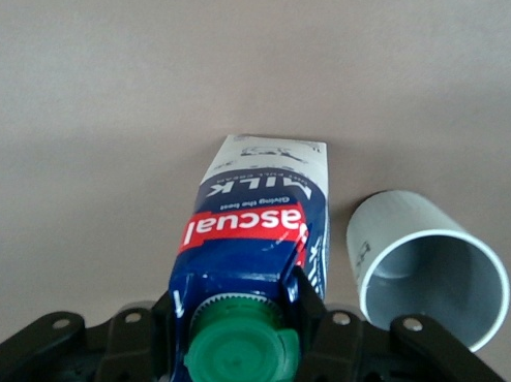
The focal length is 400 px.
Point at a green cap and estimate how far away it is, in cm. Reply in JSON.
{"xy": [242, 351], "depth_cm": 12.2}
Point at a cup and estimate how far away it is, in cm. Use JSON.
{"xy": [417, 263], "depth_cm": 31.9}
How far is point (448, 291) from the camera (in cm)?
27.5
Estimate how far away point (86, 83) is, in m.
0.319
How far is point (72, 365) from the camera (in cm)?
10.4
